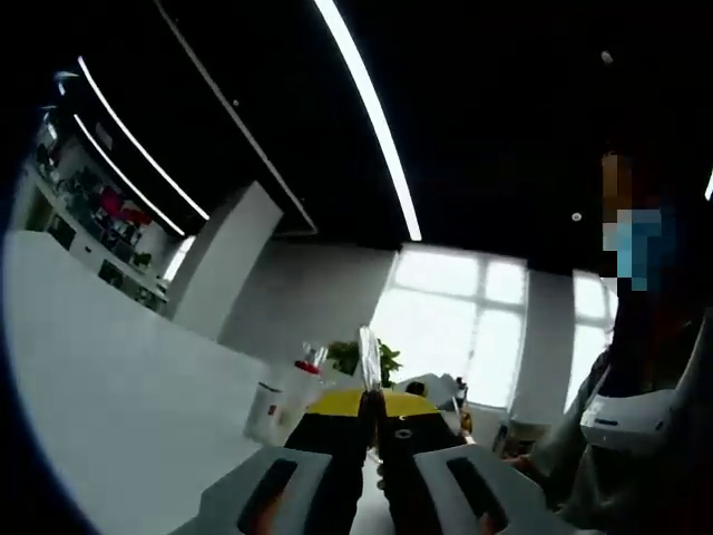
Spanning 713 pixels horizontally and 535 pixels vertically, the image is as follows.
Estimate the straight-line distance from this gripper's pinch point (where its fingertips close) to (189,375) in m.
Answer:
0.42

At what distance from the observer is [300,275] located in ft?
11.06

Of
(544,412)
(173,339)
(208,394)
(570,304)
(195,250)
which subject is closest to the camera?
(208,394)

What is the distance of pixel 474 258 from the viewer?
9.104 ft

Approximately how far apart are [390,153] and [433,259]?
61.20 inches

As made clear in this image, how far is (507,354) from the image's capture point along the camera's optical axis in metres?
2.09

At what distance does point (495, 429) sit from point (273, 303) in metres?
3.21

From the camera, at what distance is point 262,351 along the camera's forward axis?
114.04 inches

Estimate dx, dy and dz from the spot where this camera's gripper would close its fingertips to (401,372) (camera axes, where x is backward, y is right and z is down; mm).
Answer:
(-2263, 363, 930)

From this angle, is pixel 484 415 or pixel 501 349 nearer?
pixel 484 415

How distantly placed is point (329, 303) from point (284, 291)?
792mm

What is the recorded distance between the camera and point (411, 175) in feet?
7.78

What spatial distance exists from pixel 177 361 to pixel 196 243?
2819 millimetres

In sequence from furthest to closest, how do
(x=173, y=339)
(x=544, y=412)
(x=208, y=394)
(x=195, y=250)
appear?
(x=195, y=250)
(x=544, y=412)
(x=173, y=339)
(x=208, y=394)

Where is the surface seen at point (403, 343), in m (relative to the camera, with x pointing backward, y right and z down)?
(-2.541, 0.398, 0.693)

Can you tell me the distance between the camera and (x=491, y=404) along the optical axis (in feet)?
6.22

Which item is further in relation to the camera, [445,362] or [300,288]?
[300,288]

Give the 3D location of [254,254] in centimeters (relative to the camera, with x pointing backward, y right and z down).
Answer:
(-296.0, -155.1, -36.3)

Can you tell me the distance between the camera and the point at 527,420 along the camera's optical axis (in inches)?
62.77

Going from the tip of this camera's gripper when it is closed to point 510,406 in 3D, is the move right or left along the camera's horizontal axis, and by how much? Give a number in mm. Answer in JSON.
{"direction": "right", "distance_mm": 1393}

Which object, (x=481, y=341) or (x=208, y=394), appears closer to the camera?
(x=208, y=394)

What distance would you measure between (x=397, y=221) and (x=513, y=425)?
2.66 metres

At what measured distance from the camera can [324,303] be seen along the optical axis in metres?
3.02

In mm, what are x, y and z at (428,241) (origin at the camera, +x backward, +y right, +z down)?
(-3110, 820, -542)

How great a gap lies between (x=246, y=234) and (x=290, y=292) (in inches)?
40.73

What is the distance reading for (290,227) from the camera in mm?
3683

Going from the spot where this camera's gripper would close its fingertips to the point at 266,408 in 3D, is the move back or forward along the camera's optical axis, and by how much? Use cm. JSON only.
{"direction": "forward", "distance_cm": 13.3}
